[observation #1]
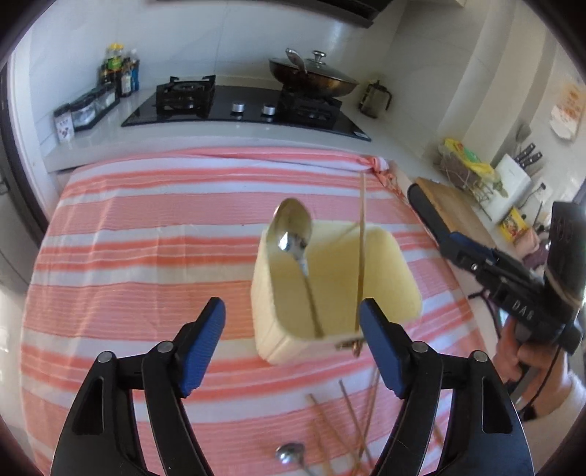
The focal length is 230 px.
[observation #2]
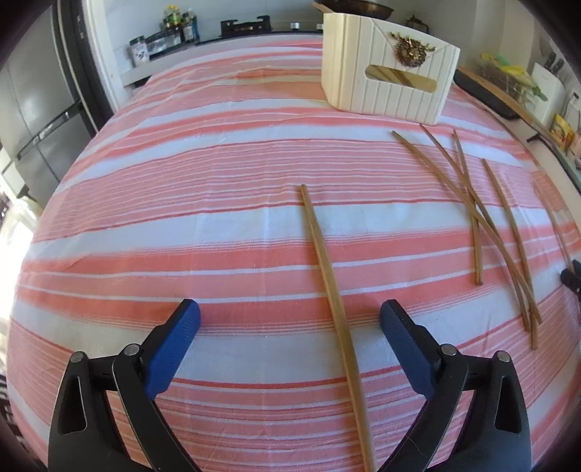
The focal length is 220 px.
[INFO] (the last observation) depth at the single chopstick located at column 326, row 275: 0.12 metres
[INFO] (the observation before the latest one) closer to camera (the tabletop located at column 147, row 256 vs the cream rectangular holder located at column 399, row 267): the cream rectangular holder
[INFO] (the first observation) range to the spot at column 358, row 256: 0.29 metres
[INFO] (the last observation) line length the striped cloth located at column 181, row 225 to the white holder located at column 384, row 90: 0.25 metres
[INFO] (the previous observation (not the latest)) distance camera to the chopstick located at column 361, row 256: 0.27 metres
